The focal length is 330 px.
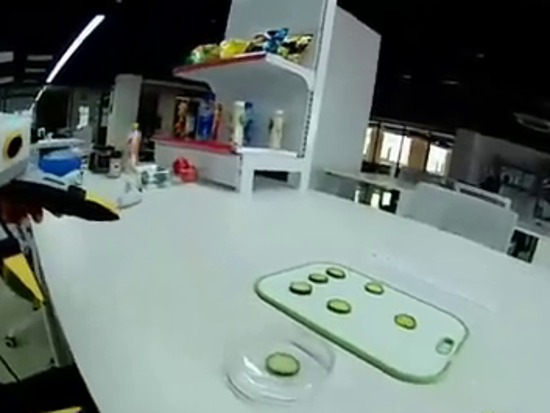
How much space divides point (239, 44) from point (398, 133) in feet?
17.991

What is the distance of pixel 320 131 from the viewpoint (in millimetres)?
3489

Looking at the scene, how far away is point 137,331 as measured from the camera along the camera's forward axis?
32.2cm

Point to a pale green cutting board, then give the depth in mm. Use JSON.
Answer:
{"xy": [365, 320], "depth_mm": 403}

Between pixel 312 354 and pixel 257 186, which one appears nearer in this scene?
pixel 312 354

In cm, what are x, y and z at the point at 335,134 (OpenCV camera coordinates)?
(69.4, -84.3, 370.7)

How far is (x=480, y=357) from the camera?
1.110 feet

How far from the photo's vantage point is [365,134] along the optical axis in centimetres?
421.2

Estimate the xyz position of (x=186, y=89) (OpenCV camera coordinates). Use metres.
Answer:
(-1.724, -2.363, 6.069)

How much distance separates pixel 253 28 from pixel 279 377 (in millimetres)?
1793

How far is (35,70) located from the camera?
5044 mm

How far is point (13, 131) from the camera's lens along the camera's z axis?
0.225 meters

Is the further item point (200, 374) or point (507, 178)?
point (507, 178)

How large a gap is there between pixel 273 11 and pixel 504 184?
5150 mm

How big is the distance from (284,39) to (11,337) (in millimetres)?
2015

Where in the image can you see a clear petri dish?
(281, 368)

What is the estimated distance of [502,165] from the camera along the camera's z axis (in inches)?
186.55

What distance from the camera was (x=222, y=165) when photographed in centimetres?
128.0

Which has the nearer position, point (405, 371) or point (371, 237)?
point (405, 371)
